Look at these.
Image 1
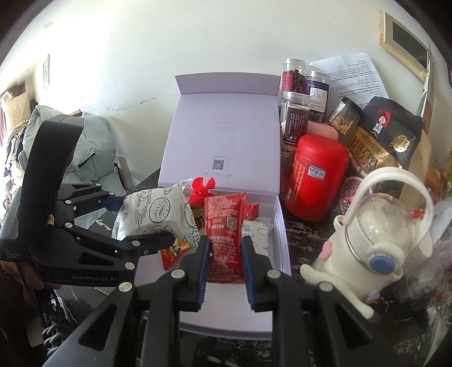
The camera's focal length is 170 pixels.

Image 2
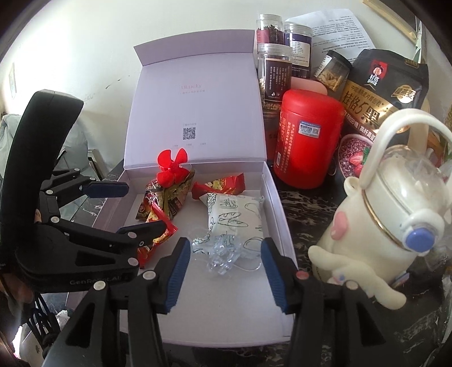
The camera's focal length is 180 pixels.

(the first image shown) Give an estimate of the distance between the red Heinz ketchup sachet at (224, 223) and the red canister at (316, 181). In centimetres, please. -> 20.9
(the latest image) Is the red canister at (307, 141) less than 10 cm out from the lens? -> No
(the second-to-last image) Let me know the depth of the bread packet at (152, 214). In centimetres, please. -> 14.6
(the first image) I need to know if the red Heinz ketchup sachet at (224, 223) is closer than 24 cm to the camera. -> Yes
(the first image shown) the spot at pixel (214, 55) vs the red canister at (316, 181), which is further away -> spot at pixel (214, 55)
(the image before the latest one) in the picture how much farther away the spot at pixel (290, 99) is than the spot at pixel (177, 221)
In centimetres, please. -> 12.9
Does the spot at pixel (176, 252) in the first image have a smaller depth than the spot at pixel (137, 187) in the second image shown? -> Yes
